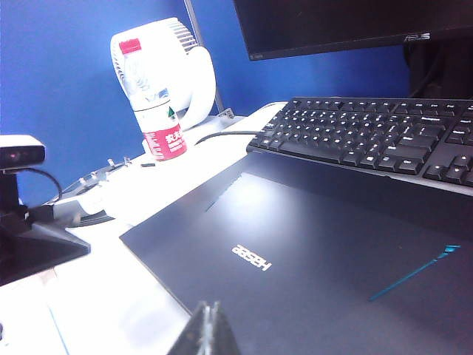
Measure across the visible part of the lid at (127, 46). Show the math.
True span ≈ 2.9 cm
Endpoints: (120, 48), (140, 43)
Apparent span = √((140 − 120)² + (48 − 43)²) = 21 px
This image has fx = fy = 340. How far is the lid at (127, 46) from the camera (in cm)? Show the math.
Depth = focal length × true span ÷ apparent span = 340 × 2.9 ÷ 21 = 47.0 cm
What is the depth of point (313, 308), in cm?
24.8
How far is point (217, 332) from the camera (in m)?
0.082
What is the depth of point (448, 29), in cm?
36.7
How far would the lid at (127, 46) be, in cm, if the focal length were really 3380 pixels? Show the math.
Depth = focal length × true span ÷ apparent span = 3380 × 2.9 ÷ 21 = 466.8 cm
